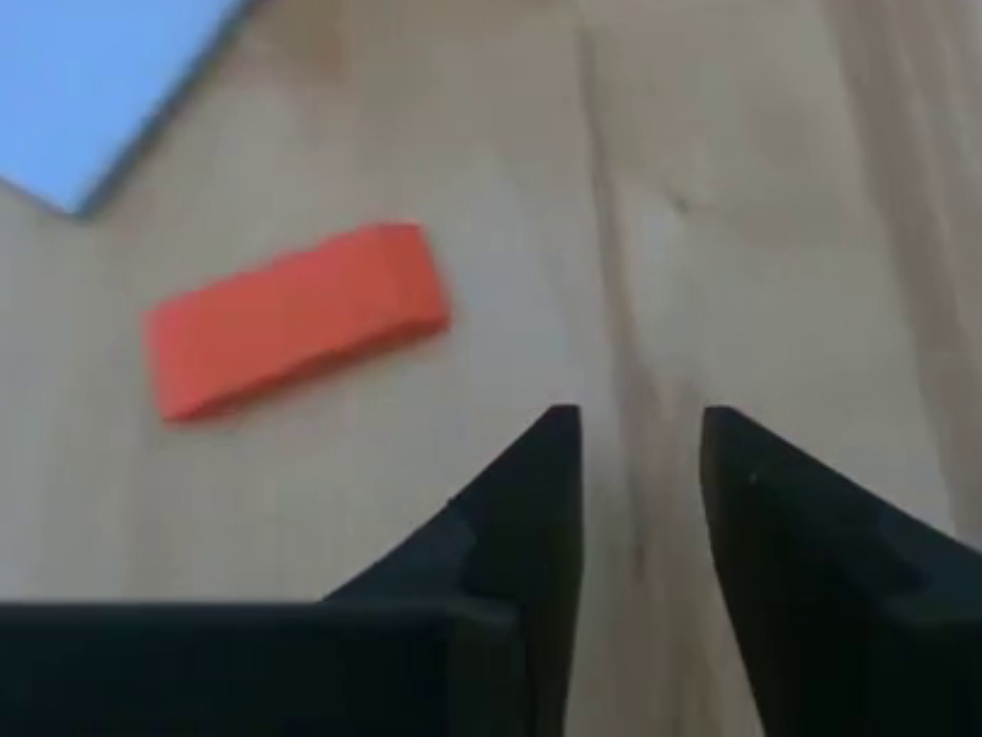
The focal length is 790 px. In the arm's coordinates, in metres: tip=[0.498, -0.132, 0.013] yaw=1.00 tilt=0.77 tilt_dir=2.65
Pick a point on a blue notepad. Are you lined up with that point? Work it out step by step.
Blue notepad: at (25, 10)
Spot straight below the gripper: (645, 465)
Gap right in the picture: about -0.126 m
Gap up in the picture: about 0.096 m
Picture right, in the arm's axes = (cos(yaw), sin(yaw)) = (cos(1.00), sin(1.00)) = (0.540, 0.841)
Picture up, in the arm's axes = (-sin(yaw), cos(yaw)) = (-0.841, 0.540)
Move = gap right * picture right + gap up * picture up = -0.126 * (0.540, 0.841) + 0.096 * (-0.841, 0.540) = (-0.149, -0.054) m
New position = tip + move = (0.498, -0.132) + (-0.149, -0.054) = (0.349, -0.186) m
Length of the move = sqrt((-0.149)^2 + (-0.054)^2) = 0.158 m
Lined up (within 0.02 m)? 0.158 >= 0.02, so no
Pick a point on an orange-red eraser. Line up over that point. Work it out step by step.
Orange-red eraser: at (316, 311)
Spot straight below the gripper: (645, 465)
Gap right in the picture: about -0.053 m
Gap up in the picture: about 0.025 m
Picture right, in the arm's axes = (cos(yaw), sin(yaw)) = (cos(1.00), sin(1.00)) = (0.540, 0.841)
Picture up, in the arm's axes = (-sin(yaw), cos(yaw)) = (-0.841, 0.540)
Move = gap right * picture right + gap up * picture up = -0.053 * (0.540, 0.841) + 0.025 * (-0.841, 0.540) = (-0.050, -0.031) m
New position = tip + move = (0.498, -0.132) + (-0.050, -0.031) = (0.448, -0.163) m
Length of the move = sqrt((-0.050)^2 + (-0.031)^2) = 0.059 m
Lined up before moving (within 0.02 m)? 0.059 >= 0.02, so no
